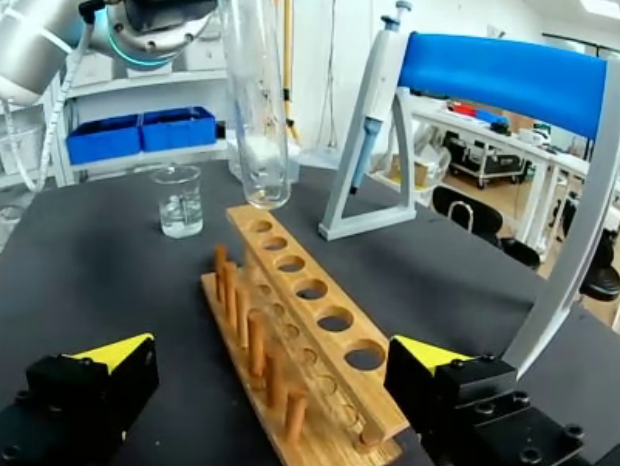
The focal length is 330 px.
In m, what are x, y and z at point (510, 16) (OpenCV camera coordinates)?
(3.043, -3.058, 3.277)

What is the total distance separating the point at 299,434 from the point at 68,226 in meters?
0.466

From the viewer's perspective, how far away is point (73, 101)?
1600 millimetres

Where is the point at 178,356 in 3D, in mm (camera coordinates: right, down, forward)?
(-108, 105, 244)

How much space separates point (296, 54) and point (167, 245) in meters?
2.341

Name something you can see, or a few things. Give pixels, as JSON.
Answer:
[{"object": "glass test tube", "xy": [245, 51]}]

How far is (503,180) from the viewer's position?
3.304 m

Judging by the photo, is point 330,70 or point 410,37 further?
point 330,70

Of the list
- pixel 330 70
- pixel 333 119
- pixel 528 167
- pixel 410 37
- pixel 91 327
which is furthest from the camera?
pixel 528 167

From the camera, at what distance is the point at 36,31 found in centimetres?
17.9

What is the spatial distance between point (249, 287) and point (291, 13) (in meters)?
2.059

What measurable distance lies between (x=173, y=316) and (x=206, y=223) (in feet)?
0.631

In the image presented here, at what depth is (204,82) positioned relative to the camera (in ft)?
6.740

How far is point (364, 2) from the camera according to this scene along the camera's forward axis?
7.605ft

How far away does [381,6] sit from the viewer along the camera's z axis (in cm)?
241.3

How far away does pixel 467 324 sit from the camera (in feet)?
0.972

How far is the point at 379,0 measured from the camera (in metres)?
2.376

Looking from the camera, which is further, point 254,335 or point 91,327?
point 91,327
